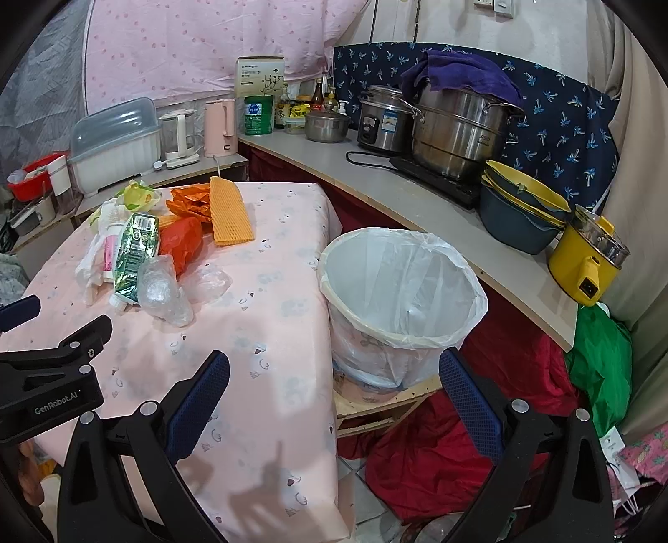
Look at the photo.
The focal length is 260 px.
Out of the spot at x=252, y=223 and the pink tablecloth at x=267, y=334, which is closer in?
pink tablecloth at x=267, y=334
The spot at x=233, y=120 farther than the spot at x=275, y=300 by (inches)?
18
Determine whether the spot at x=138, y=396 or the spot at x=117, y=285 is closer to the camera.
spot at x=138, y=396
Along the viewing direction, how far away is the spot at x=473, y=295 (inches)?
14
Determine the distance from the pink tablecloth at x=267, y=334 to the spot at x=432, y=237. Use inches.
13
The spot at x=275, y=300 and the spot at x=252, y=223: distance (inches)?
8
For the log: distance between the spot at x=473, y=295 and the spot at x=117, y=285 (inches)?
20
